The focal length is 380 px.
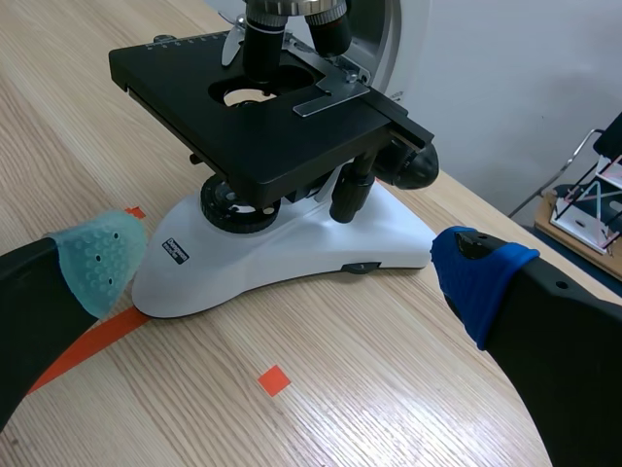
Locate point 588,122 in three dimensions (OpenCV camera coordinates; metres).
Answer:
(0.848, -0.342, 1.172)

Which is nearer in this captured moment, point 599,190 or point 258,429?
point 258,429

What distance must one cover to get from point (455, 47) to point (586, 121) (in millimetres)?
470

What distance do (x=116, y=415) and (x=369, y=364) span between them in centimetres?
20.3

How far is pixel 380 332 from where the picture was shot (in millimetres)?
365

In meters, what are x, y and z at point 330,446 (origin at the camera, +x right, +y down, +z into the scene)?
(0.010, 0.163, 0.287)

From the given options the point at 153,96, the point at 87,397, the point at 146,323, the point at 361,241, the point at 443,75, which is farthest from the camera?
the point at 443,75

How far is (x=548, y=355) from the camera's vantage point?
0.249ft

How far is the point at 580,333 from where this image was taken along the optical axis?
0.068m

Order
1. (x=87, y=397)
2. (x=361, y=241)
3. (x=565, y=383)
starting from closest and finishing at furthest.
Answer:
(x=565, y=383)
(x=87, y=397)
(x=361, y=241)

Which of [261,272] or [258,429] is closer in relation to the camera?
[258,429]

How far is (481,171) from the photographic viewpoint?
142.6cm

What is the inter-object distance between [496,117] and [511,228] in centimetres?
90.4

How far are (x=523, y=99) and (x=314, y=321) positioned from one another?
120.0 centimetres

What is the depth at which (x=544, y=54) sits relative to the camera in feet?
3.671

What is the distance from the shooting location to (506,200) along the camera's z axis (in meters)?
1.454

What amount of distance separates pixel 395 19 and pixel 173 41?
15.0 centimetres

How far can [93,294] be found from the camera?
0.096m

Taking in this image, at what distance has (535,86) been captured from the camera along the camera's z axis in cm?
117.6

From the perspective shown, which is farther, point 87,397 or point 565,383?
point 87,397

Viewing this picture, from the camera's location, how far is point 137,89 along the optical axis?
0.712ft

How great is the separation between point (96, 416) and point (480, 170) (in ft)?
4.723

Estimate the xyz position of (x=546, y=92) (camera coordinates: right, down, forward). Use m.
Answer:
(0.717, -0.433, 1.174)
